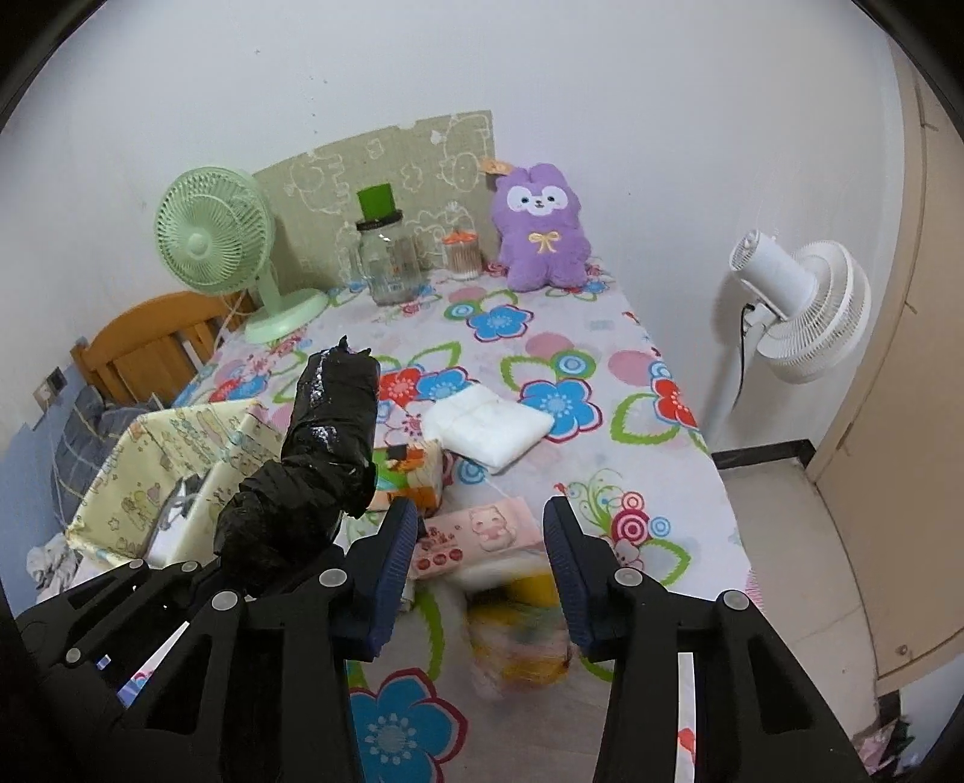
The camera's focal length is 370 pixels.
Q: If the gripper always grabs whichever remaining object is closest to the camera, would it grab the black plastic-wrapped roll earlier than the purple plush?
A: yes
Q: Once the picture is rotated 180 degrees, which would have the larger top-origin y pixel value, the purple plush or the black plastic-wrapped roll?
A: the purple plush
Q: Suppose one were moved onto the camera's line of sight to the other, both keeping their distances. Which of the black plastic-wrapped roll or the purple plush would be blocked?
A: the purple plush
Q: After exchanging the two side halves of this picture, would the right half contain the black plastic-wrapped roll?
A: yes
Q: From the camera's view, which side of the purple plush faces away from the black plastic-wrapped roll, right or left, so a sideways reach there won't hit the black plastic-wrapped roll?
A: right
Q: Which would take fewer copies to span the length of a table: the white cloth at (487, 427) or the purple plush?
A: the purple plush
